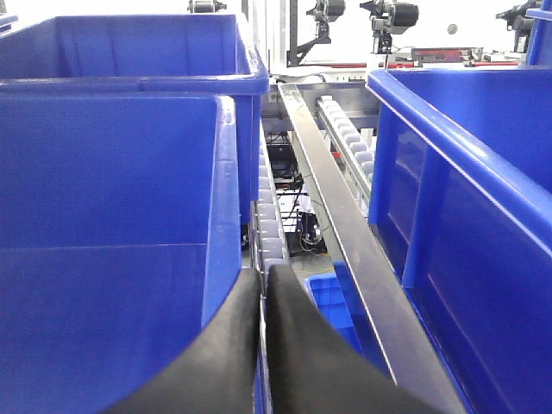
> i need the depth for the tall bin at (111, 216)
A rough figure will do.
42 cm.
> Please report how much more distance separates the camera from point (329, 143) than from point (509, 230). A rough figure will do.
58 cm.
> Estimate how far from the lens the steel rail at (346, 225) is. A rough figure will do.
43 cm.
> Is the camera more than 80 cm away from the roller lane at (268, 232)? True or false?
False.
